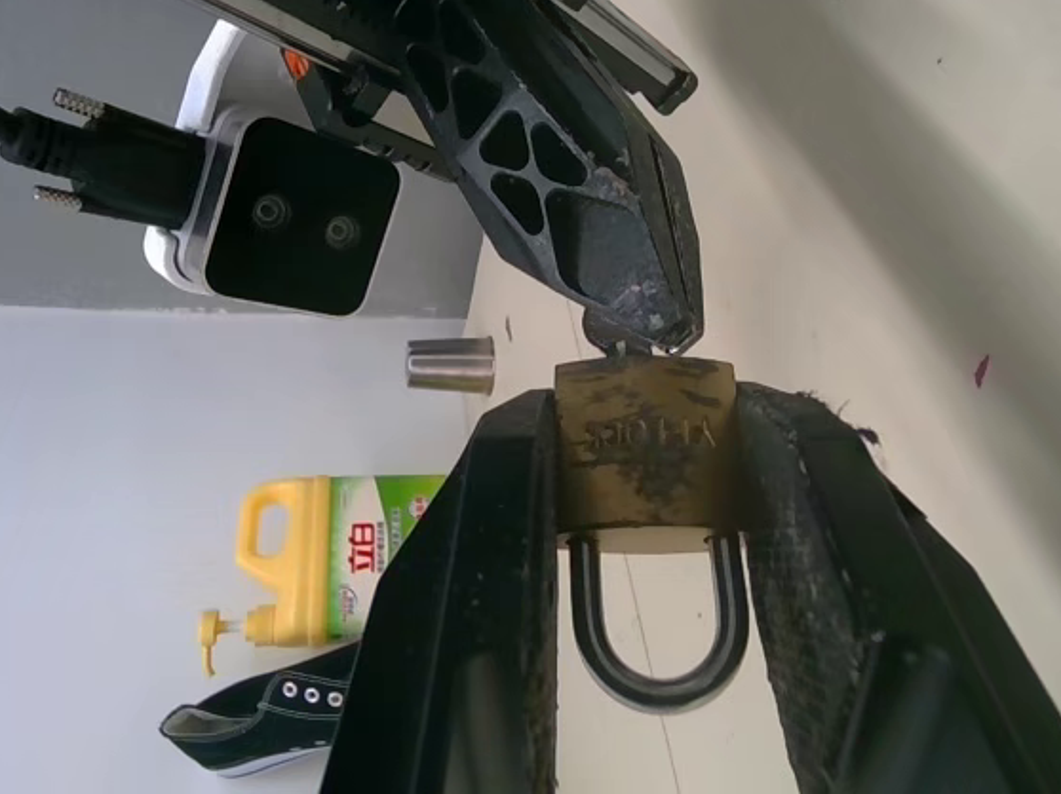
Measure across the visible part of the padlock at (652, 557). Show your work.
True size ≈ 4.4 cm
Opposite edges: (642, 355), (660, 714)
Apparent size = sqrt((660 - 642)^2 + (714 - 355)^2) = 359 px
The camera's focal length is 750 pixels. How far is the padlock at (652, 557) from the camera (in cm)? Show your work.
Depth = focal length * true size / apparent size = 750 * 4.4 / 359 = 9.2 cm
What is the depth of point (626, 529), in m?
0.088
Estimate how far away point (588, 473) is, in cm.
9.1
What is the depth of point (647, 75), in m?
0.167
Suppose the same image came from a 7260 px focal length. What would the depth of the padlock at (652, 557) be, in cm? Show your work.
Depth = focal length * true size / apparent size = 7260 * 4.4 / 359 = 89.0 cm
